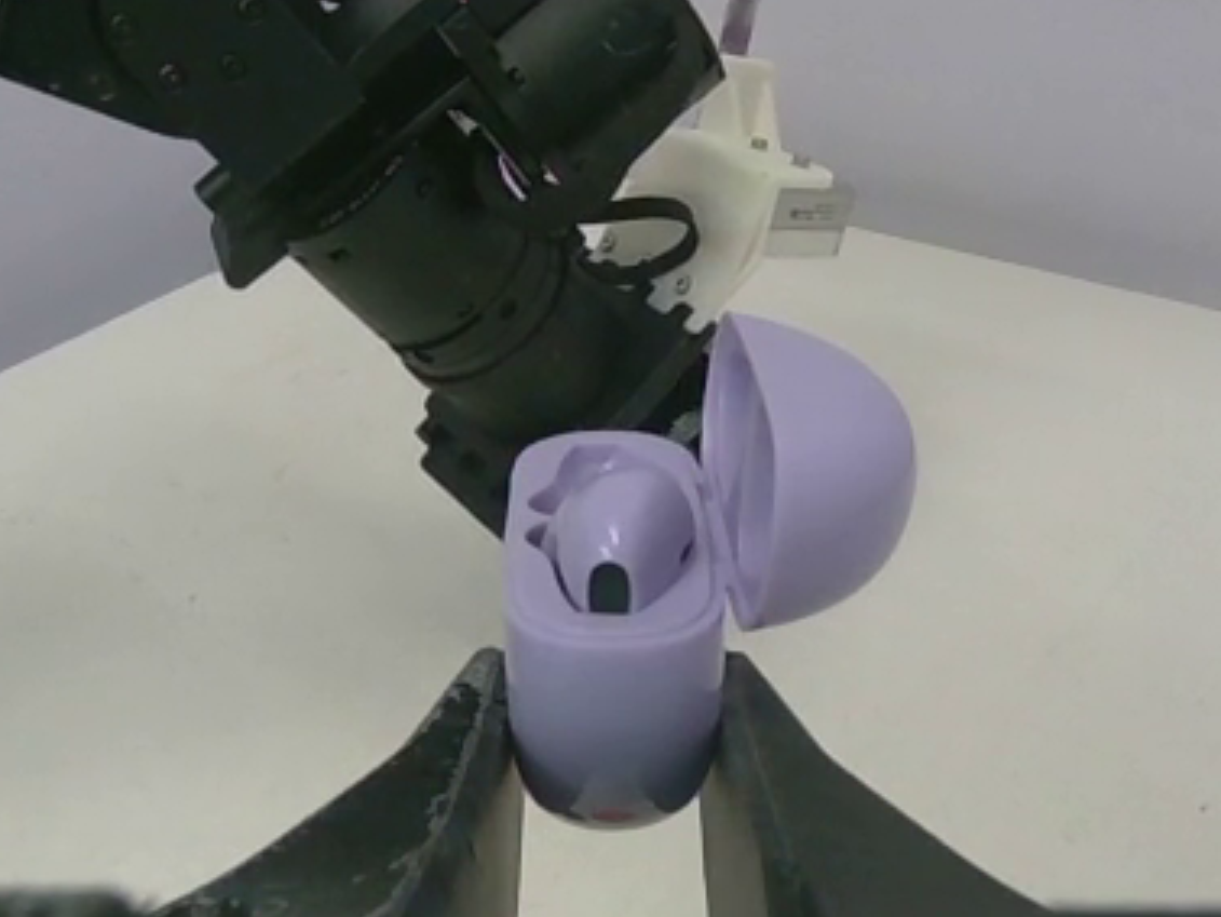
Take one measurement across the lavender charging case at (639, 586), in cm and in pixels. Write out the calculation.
Real span ≈ 4.7 cm
Edges: (516, 738), (836, 346)
Span in the image = √((836 - 516)² + (738 - 346)²) = 506 px
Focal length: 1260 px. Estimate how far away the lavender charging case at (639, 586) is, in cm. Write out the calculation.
Distance from the camera = focal length × real span / span in the image = 1260 × 4.7 / 506 = 11.7 cm
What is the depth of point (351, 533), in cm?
54.5
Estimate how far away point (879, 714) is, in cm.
42.0
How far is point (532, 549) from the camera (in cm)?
11.9
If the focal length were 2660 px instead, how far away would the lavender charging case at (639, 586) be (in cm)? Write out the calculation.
Distance from the camera = focal length × real span / span in the image = 2660 × 4.7 / 506 = 24.7 cm
